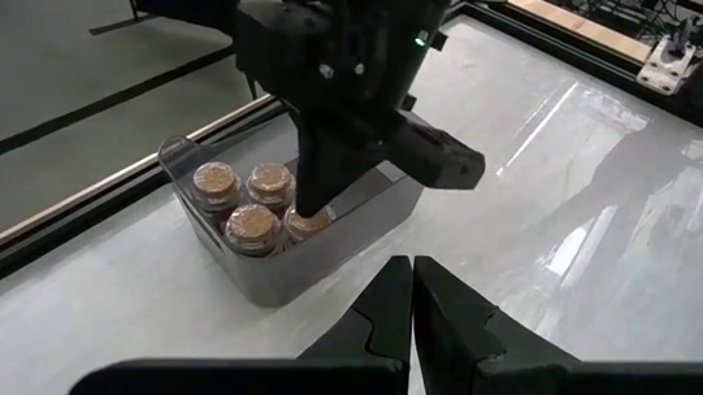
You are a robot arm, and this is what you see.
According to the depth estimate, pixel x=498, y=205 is 413 mm from the camera.
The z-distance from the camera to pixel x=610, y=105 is 545 mm.
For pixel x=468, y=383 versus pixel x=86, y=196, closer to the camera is pixel x=468, y=383.
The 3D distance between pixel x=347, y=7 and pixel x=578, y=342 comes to 302 mm.
